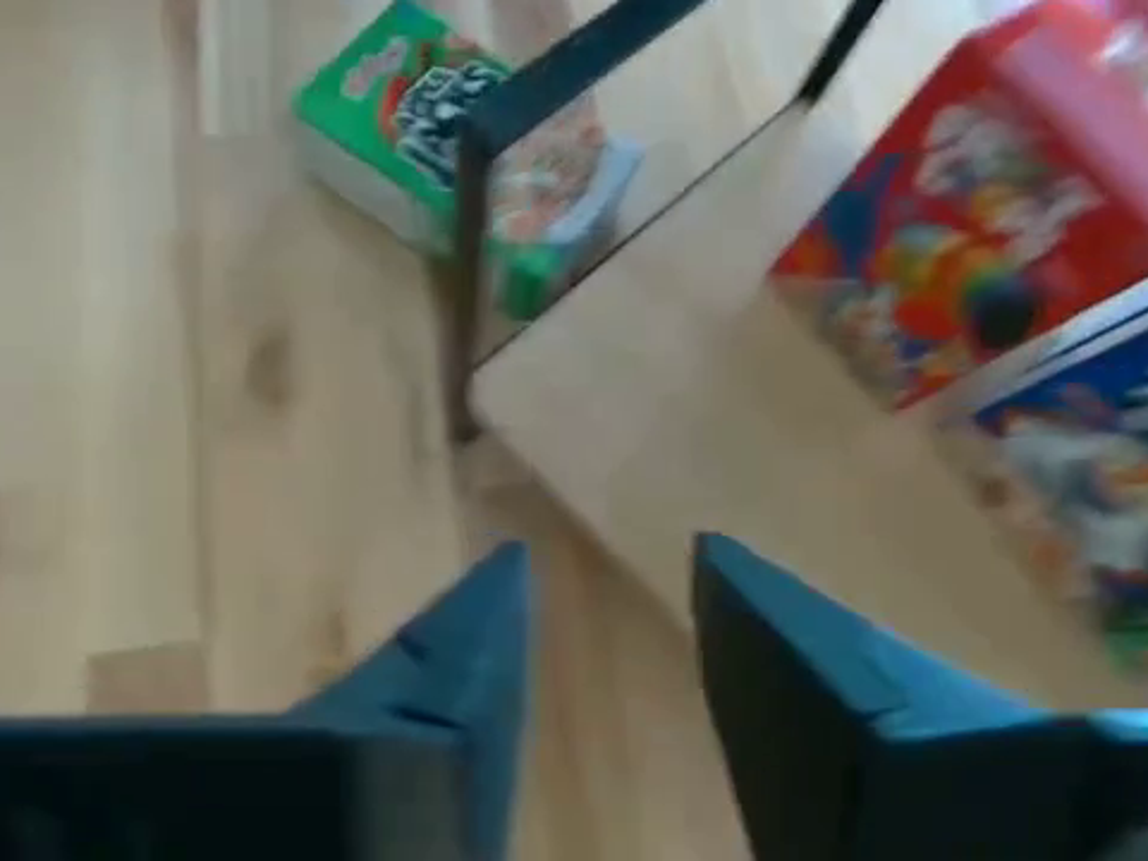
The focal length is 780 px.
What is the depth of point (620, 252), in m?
0.295
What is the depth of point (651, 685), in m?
0.294
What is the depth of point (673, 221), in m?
0.302
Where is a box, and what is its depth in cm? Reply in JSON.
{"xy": [1027, 192], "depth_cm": 19.6}
